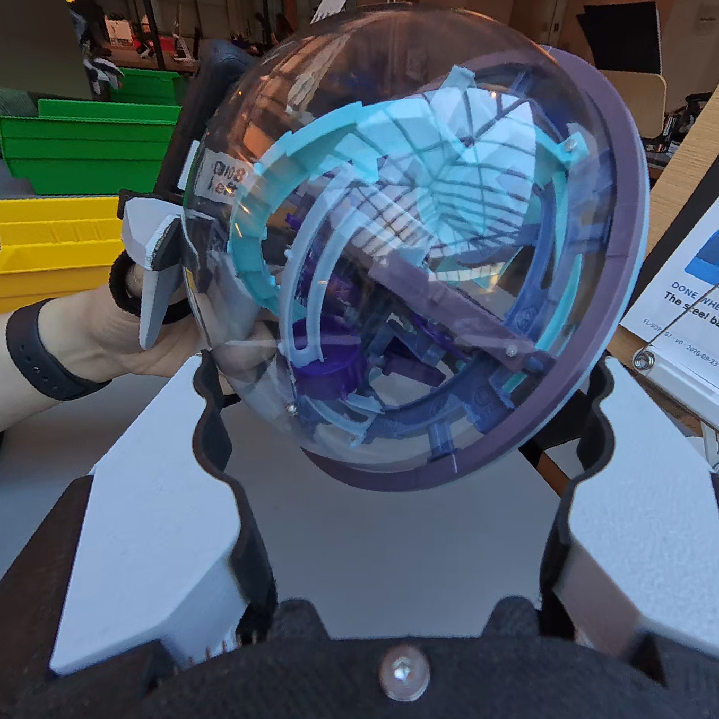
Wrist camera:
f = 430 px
distance from camera to pixel (561, 562), in millimetres? Return JSON. -> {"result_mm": 66}
How far does pixel (358, 39) lie from the point of view of this shot, in millimetres? Return JSON. -> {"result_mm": 122}
What is the depth value of pixel (380, 444), in millimetres? Return JSON. -> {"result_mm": 116}
Between pixel (654, 28) and pixel (161, 426), which is nearer the lens? Return JSON. -> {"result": "pixel (161, 426)"}
Is pixel (663, 559) more in the foreground than pixel (344, 539)? Return JSON. -> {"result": true}
Judging from the image, how far is pixel (654, 28) from pixel (344, 539), in millimetres? Return JSON. -> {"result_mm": 1905}
